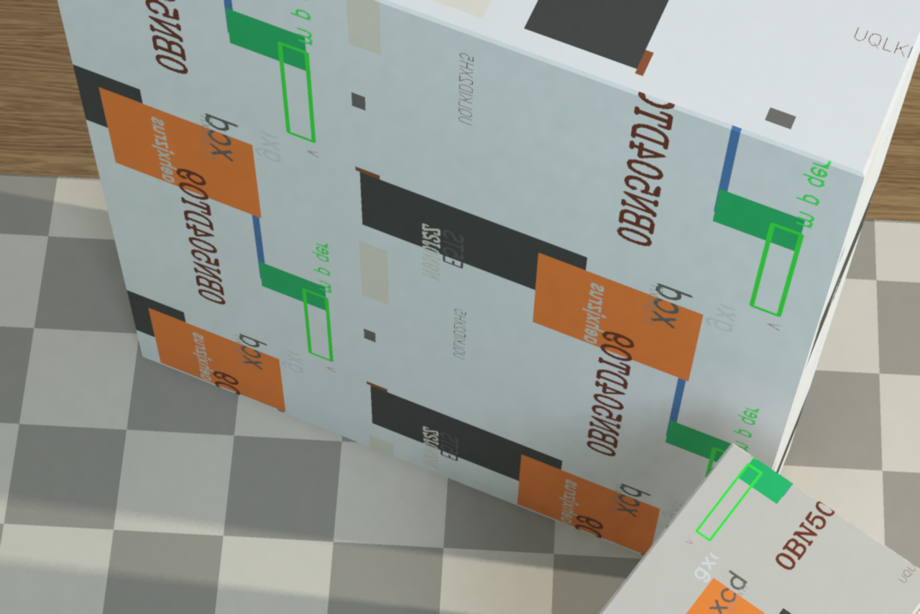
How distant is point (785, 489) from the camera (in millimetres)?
655

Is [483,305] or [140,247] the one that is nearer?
[483,305]

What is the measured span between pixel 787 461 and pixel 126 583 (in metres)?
0.23

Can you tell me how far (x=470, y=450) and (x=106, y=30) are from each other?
0.22m

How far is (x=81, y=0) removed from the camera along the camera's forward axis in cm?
65.0

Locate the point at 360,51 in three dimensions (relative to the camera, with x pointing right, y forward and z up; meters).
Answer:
(-0.026, 0.613, 0.066)

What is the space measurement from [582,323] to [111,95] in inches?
5.99

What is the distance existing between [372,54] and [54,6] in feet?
4.03

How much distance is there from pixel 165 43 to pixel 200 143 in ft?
0.16

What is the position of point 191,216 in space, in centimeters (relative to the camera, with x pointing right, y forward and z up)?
(-8.3, 73.6, 2.8)

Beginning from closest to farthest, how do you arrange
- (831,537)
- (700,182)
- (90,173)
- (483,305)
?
(700,182) < (831,537) < (483,305) < (90,173)

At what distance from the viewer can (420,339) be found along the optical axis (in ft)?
2.44

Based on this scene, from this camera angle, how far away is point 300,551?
817 millimetres

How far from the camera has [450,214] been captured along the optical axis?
0.67m

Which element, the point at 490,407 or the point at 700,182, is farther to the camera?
the point at 490,407

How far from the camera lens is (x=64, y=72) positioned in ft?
5.80

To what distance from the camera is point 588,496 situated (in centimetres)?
79.4

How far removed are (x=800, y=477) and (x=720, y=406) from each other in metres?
0.14

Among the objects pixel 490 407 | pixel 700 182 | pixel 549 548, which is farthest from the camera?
pixel 549 548

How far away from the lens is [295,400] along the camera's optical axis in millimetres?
827

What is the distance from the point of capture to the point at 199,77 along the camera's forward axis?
0.66 metres

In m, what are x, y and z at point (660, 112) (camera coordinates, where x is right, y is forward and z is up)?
(0.049, 0.580, 0.047)
